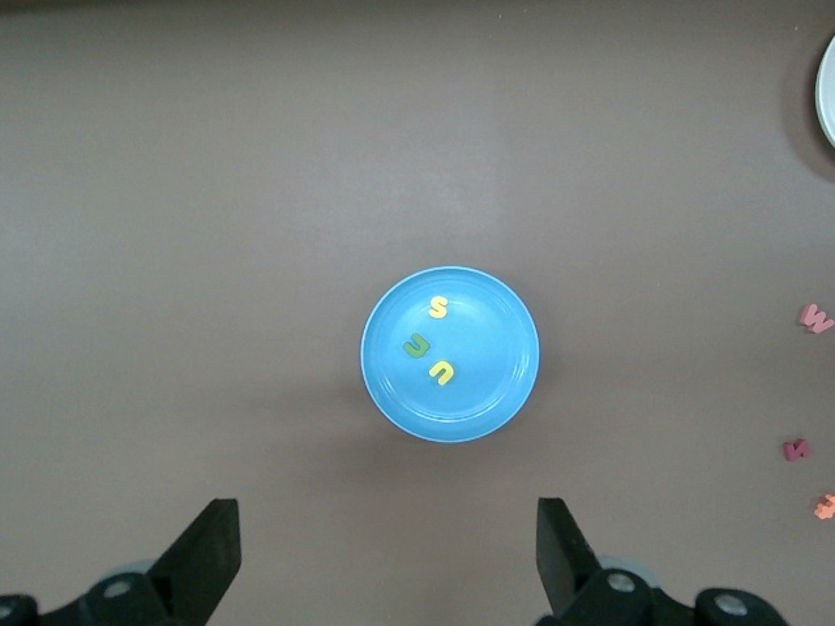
Prompt: Given the gripper's current pointing direction, how far ahead of the fingertips is the blue plate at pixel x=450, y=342, in metres?
Response: 0.414 metres.

Prompt: The blue plate, left or right of the fingertips, and how much, in metres?
Response: 0.043 metres to the right.

